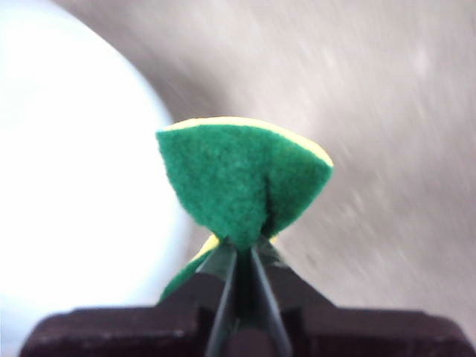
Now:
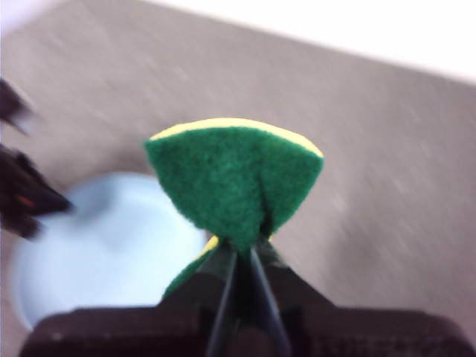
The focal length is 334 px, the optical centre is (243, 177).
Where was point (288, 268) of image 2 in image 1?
on the gripper
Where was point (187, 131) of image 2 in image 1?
moved
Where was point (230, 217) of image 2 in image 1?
moved
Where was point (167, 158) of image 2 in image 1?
moved
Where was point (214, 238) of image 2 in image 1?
moved
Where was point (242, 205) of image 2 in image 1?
moved
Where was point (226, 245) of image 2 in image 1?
on the gripper
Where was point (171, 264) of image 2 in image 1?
hidden
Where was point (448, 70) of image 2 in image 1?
out of view
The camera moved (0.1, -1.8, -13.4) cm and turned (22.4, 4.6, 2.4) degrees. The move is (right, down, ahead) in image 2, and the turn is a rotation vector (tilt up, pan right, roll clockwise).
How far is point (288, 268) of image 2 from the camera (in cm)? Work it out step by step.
Same point in image 1: it moves with the camera, so can't triangulate
Depth by eye ≈ 10.1 cm
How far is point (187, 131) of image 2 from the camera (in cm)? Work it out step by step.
Same point in image 1: it moved, so can't triangulate
Depth by eye ≈ 12.3 cm
